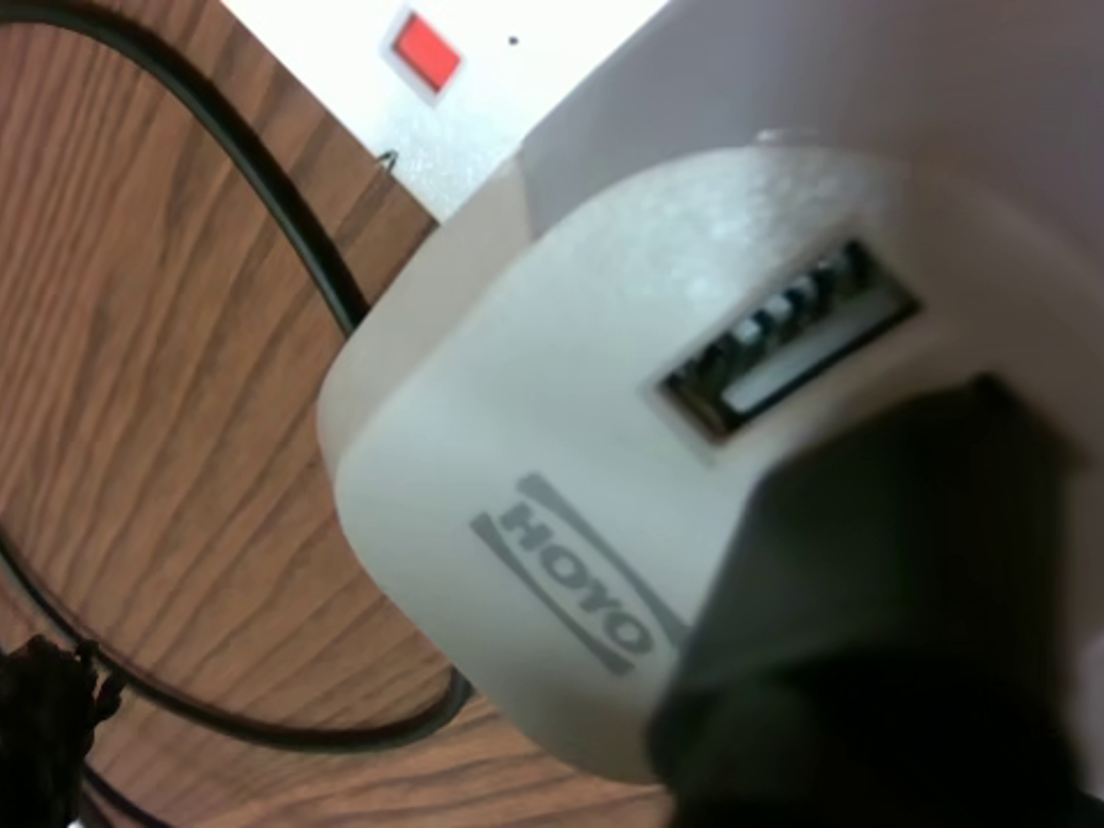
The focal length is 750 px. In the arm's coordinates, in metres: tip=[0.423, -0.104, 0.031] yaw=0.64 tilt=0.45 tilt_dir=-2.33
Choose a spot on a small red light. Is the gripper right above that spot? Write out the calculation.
Small red light: at (422, 47)
Going straight down, the gripper lands at: (550, 508)
Error right in the picture ≈ -0.010 m
Error up in the picture ≈ 0.072 m
Picture right, in the arm's axes = (cos(yaw), sin(yaw)) = (cos(0.64), sin(0.64)) = (0.802, 0.597)
Picture up, in the arm's axes = (-sin(yaw), cos(yaw)) = (-0.597, 0.802)
Move = error right * picture right + error up * picture up = -0.010 * (0.802, 0.597) + 0.072 * (-0.597, 0.802) = (-0.051, 0.052) m
New position = tip + move = (0.423, -0.104) + (-0.051, 0.052) = (0.372, -0.052) m
Length of the move = sqrt((-0.051)^2 + 0.052^2) = 0.073 m
Lined up (within 0.02 m)? 0.073 >= 0.02, so no
